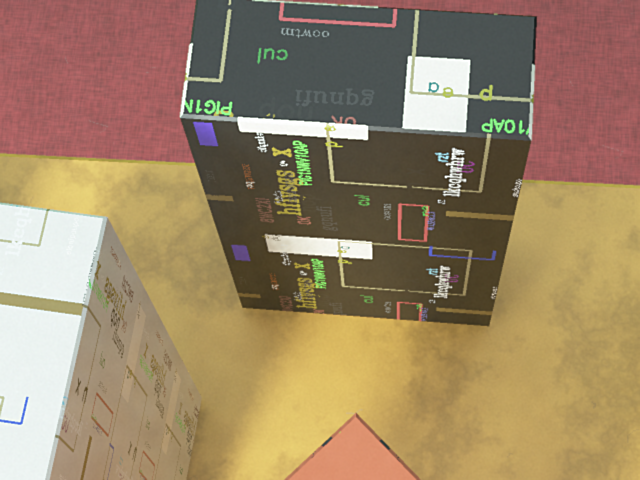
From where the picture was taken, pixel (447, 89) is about 0.365 metres away.
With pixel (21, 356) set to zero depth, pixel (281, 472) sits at 0.172 metres.
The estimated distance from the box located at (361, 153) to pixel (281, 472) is 0.163 metres.
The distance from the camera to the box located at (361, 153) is 0.378 metres.
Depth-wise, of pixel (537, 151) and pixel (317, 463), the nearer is pixel (317, 463).
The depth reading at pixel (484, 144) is 0.365 metres.
